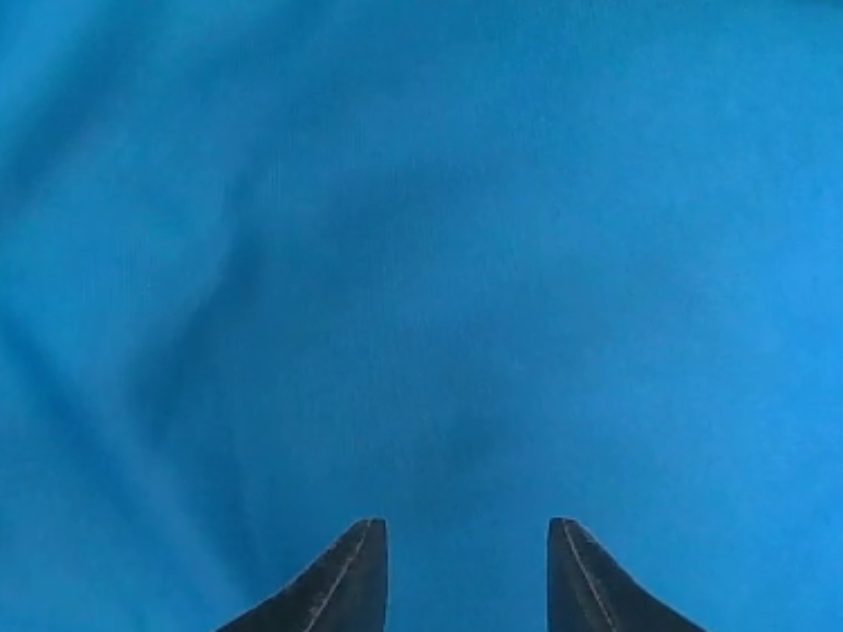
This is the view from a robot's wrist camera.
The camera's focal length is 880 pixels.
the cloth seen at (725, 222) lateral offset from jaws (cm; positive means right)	4.8
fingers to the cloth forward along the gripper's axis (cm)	5.3
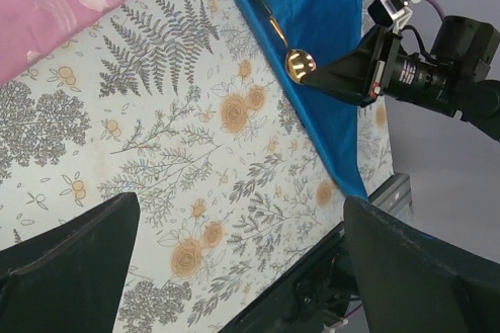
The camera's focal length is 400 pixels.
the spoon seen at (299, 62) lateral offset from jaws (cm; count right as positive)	7.2
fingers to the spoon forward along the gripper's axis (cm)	34.0
